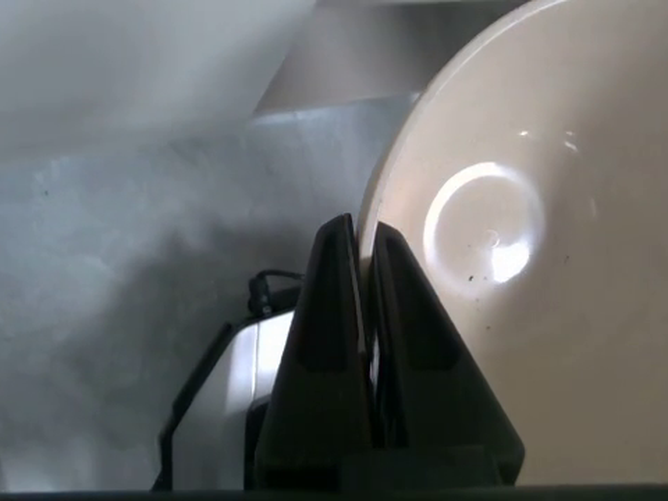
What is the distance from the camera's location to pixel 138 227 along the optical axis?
0.700m

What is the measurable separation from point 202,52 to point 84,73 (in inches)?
3.85

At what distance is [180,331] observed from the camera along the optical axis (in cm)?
71.9

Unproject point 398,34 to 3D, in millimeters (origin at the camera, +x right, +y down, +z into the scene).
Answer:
(107, -359, 757)

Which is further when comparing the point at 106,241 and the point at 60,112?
the point at 106,241

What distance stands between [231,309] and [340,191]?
290mm

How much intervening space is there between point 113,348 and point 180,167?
300 millimetres

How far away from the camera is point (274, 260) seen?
0.784 metres

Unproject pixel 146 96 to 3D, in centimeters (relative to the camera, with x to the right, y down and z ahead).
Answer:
(-18.8, -15.4, 45.2)

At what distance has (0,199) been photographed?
0.625 m

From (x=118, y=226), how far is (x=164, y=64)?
36.8cm

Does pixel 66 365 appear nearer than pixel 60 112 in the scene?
No

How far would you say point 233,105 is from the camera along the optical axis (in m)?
0.546

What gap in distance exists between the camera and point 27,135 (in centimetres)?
47.0

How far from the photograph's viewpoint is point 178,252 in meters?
0.723

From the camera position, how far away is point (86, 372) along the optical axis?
66.5 centimetres

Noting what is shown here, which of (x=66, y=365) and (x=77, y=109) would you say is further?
(x=66, y=365)

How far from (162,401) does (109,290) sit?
0.193 metres

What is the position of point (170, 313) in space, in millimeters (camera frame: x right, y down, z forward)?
(-260, 100, 714)

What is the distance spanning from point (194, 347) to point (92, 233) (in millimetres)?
234

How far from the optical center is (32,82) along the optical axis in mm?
363
